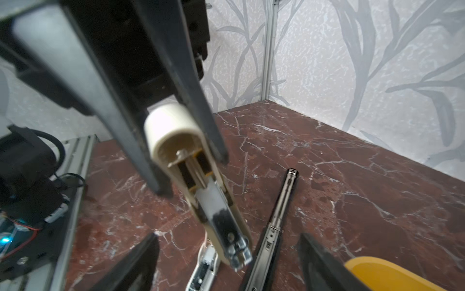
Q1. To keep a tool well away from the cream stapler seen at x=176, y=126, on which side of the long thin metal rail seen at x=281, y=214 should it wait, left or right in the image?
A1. right

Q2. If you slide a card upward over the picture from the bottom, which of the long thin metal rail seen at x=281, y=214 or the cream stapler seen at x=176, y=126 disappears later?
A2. the cream stapler

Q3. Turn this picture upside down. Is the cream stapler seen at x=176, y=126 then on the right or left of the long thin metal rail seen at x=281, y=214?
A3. right

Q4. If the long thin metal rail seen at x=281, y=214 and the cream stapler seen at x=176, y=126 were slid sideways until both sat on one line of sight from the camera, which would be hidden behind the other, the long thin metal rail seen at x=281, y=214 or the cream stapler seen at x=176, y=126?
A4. the long thin metal rail

